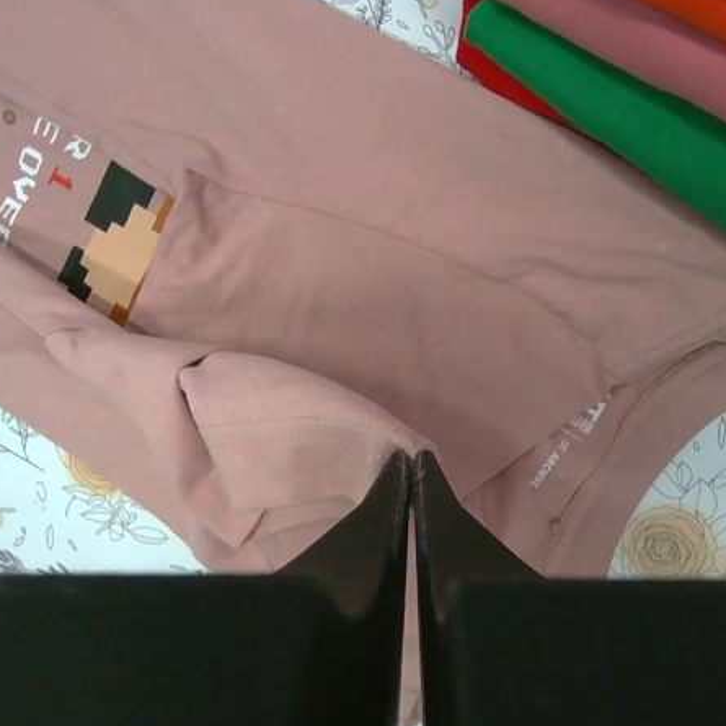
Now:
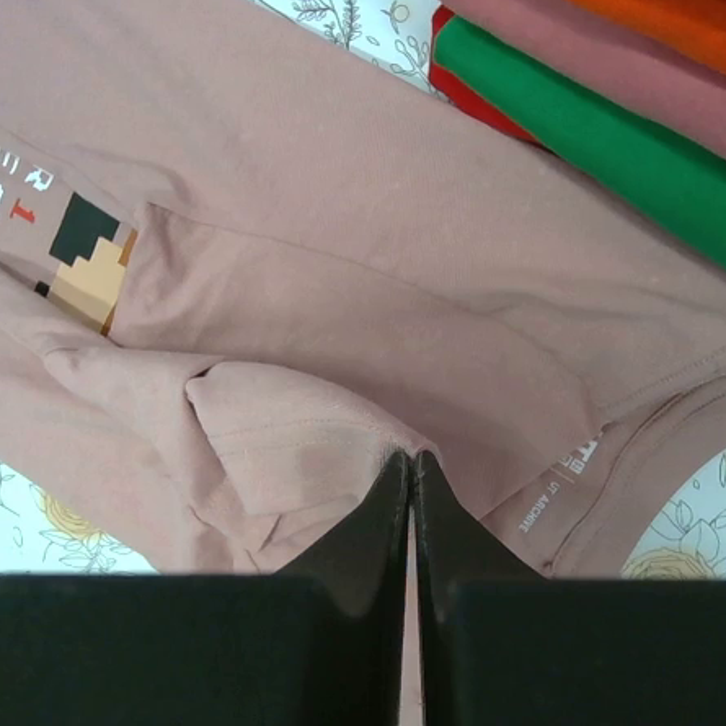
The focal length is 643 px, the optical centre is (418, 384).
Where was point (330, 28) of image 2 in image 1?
[362, 12]
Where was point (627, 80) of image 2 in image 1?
[646, 53]
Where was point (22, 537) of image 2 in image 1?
[45, 492]
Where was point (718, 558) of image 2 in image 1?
[716, 516]
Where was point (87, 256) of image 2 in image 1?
[121, 223]
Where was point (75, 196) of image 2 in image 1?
[113, 164]
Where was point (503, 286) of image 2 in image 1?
[520, 253]
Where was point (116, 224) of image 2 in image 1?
[152, 191]
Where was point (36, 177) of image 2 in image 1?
[75, 146]
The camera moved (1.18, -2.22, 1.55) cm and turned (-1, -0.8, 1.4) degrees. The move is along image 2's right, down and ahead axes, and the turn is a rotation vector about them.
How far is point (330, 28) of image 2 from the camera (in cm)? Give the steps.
Same point in image 1: (362, 12)
Lens distortion: small
With the camera's turn undone = (362, 12) rotated by (1, 0.8, -1.4) degrees = (361, -1)
Parallax in x = 361 - 330 = 31 px
Pixels from centre = 361 - 418 = -57 px
Depth = (focal length * move right - pixels from centre * move ahead) / parallax = (643 * 1.18 - (-57) * 1.55) / 31 = (758.74 - (-88.35)) / 31 = 847.09 / 31 = 27.3 cm
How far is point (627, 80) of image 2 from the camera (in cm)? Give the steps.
Same point in image 1: (646, 53)
Lens distortion: small
With the camera's turn undone = (646, 53) rotated by (1, 0.8, -1.4) degrees = (650, 31)
Parallax in y = 31 - 80 = -49 px
Pixels from centre = 31 - 384 = -353 px
Depth = (focal length * move down - pixels from centre * move ahead) / parallax = (643 * (-2.22) - (-353) * 1.55) / (-49) = (-1427.46 - (-547.15)) / (-49) = -880.31 / (-49) = 18.0 cm
